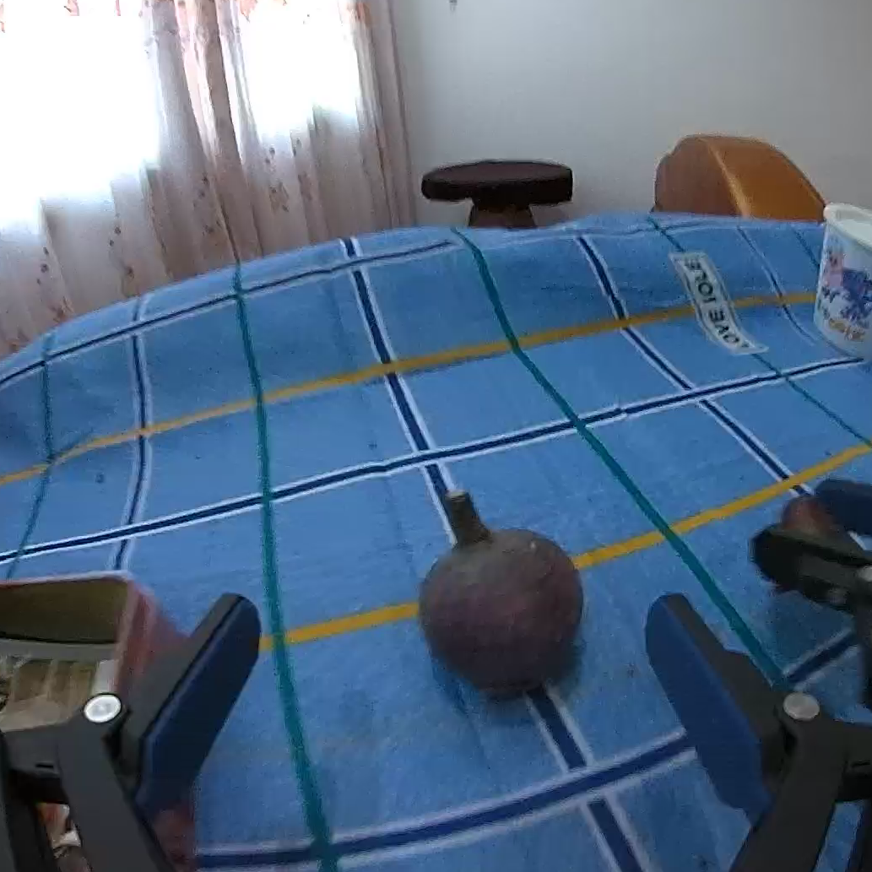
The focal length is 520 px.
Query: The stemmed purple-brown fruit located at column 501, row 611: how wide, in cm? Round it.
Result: 5
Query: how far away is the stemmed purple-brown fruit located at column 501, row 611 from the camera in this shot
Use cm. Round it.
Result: 13
